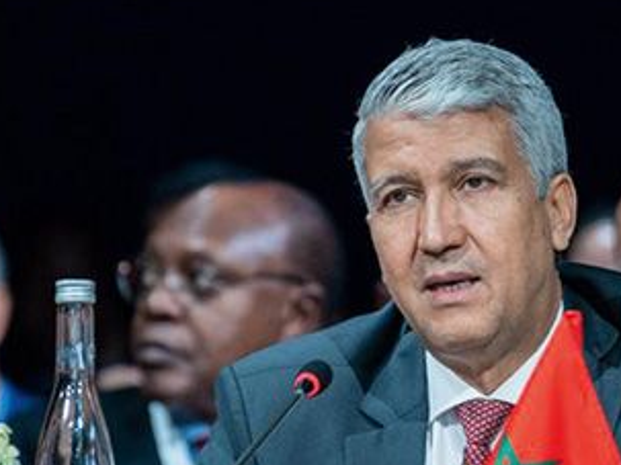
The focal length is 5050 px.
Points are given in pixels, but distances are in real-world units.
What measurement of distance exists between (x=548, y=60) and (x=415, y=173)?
555 cm

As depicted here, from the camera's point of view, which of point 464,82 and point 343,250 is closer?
point 464,82

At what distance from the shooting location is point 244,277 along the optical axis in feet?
35.9

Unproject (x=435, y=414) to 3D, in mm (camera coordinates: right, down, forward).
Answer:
(151, 221, 6117)

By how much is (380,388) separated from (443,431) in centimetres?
13

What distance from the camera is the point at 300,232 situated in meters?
11.0

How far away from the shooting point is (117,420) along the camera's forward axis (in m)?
10.8

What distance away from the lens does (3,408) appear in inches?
441

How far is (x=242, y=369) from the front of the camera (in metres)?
6.21

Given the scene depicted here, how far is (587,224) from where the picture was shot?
37.4ft

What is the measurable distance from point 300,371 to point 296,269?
5.20m

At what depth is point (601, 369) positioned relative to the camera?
19.9ft

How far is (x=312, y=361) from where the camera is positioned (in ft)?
19.0

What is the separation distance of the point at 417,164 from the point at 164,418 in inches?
193

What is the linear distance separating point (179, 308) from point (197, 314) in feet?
0.19

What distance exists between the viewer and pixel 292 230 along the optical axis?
11.0 meters

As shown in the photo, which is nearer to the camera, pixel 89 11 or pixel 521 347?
pixel 521 347

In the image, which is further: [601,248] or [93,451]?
[601,248]

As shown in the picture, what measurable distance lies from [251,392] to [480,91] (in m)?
0.50

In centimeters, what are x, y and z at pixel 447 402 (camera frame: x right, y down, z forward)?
(17, 21, 613)

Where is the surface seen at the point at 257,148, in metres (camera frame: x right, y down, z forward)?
(-0.12, -0.19, 11.45)
